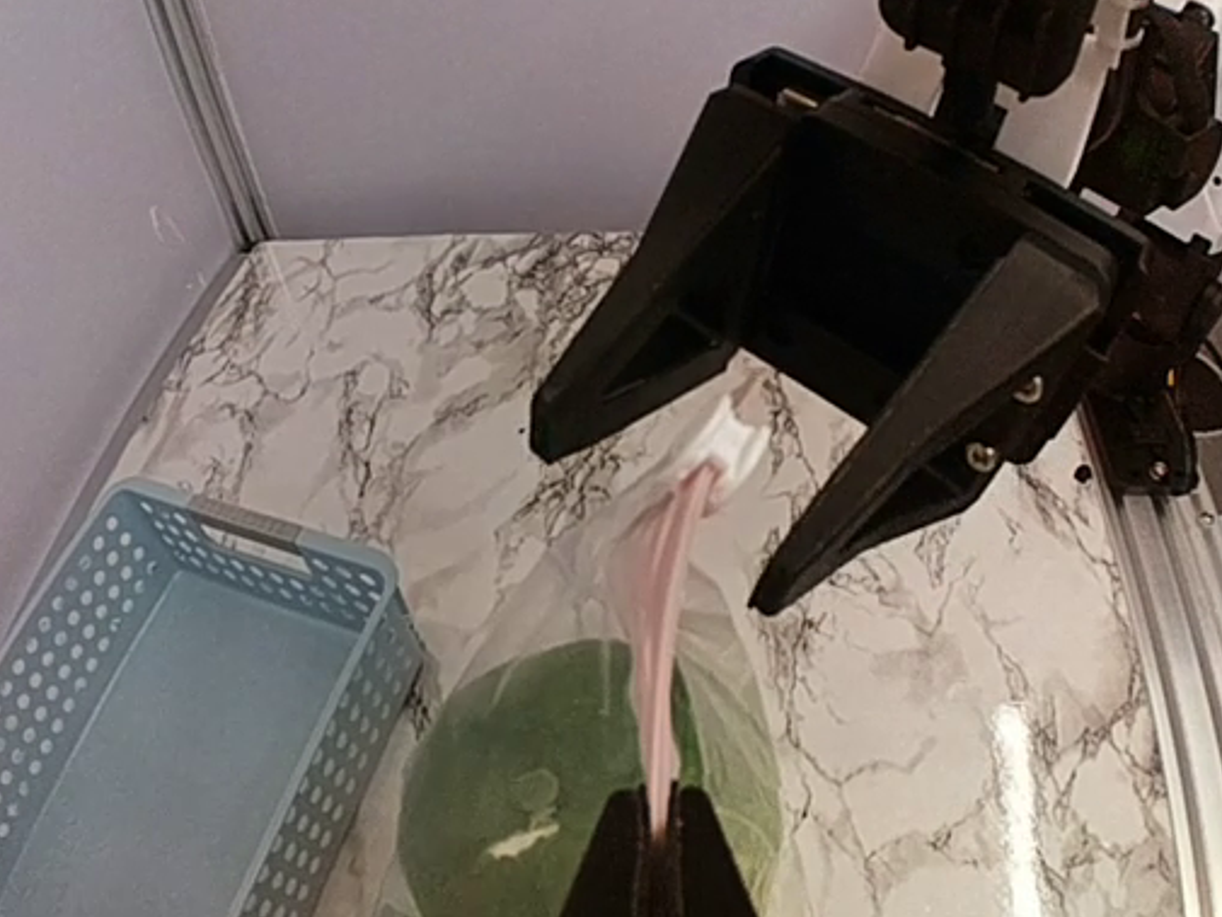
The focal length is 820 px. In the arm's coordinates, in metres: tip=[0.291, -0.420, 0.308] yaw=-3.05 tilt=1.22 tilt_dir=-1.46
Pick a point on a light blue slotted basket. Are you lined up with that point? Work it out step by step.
Light blue slotted basket: pixel (143, 792)
Spot straight below the gripper: below the image
Error right in the image ≈ -0.310 m
Error up in the image ≈ 0.077 m
Image right, in the arm's axes = (cos(yaw), sin(yaw)) = (cos(-3.05), sin(-3.05)) = (-0.996, -0.091)
Image up, in the arm's axes = (-sin(yaw), cos(yaw)) = (0.091, -0.996)
Move = error right × image right + error up × image up = -0.310 × (-0.996, -0.091) + 0.077 × (0.091, -0.996) = (0.316, -0.048) m
Target = tip + move = (0.291, -0.420) + (0.316, -0.048) = (0.607, -0.468) m
Length of the move = √(0.316² + (-0.048)²) = 0.320 m
Lined up (within 0.02 m)? 0.320 ≥ 0.02, so no
